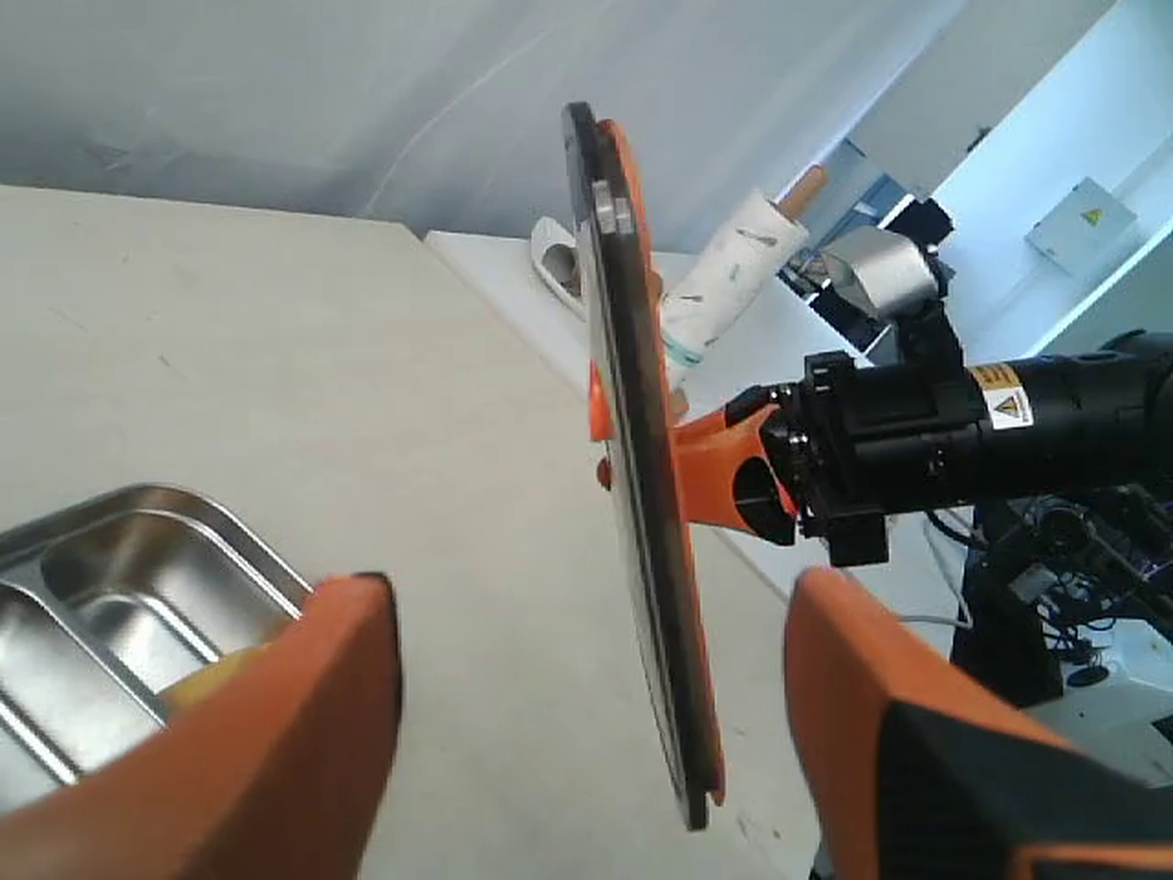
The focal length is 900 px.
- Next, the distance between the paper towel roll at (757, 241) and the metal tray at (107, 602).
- About 80.6 cm.
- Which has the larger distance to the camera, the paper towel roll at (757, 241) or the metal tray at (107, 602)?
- The paper towel roll, I'd say.
